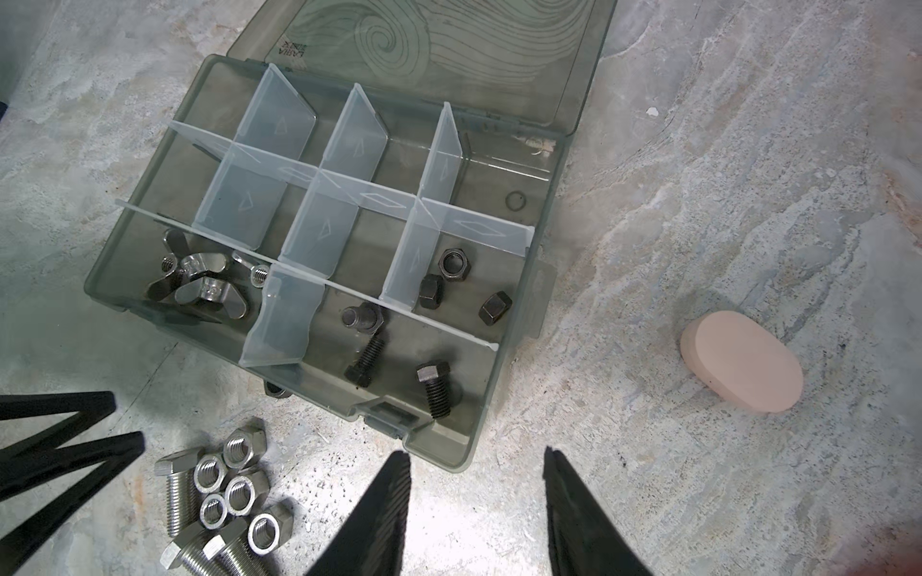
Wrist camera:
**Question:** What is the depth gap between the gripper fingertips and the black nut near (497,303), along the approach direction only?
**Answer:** 0.12 meters.

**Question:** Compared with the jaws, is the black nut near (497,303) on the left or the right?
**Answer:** Right.

